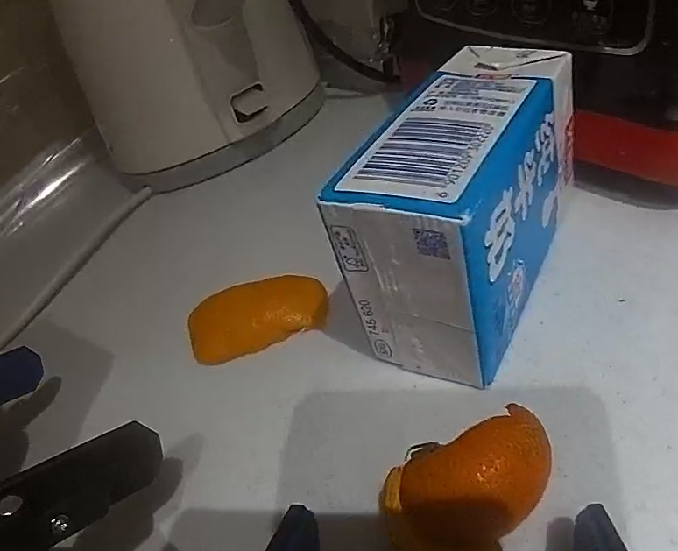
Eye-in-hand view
1. Distance of the spot at <675, 456> from camera < 17cm? Yes or no?
Yes.
2. Give the 3D distance separating the spot at <346, 300> and the spot at <548, 406>. Round it.
Approximately 8cm.
3. Which is further into the scene, the curled orange peel at <473, 492> or the spot at <448, 415>?
The spot at <448, 415>.
